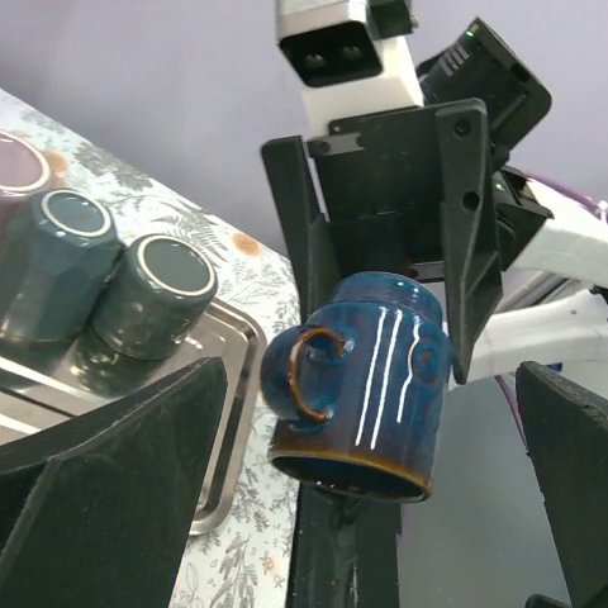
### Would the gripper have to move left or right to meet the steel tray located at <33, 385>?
left

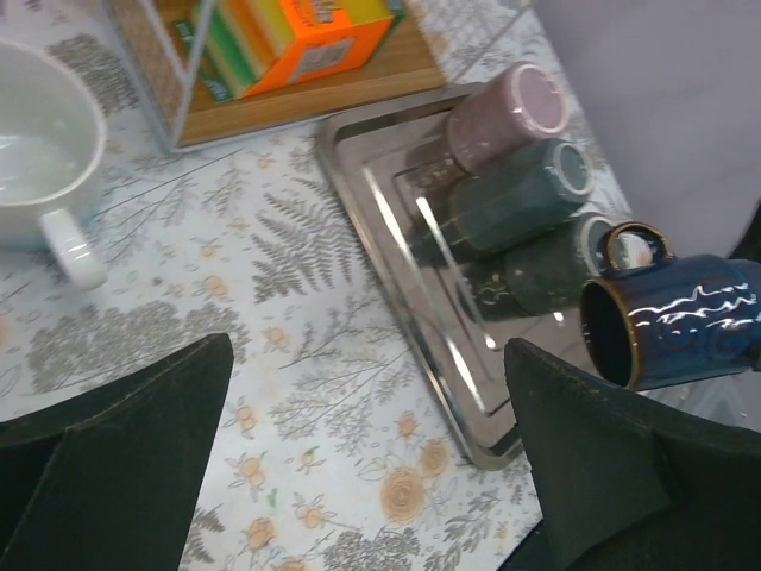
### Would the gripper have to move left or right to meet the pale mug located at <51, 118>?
left

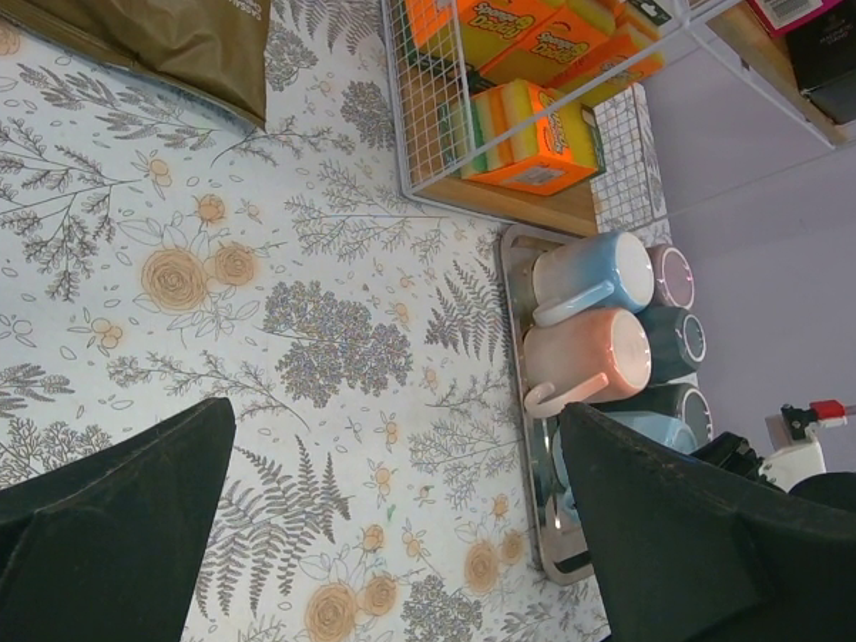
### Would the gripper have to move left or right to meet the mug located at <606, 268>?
right

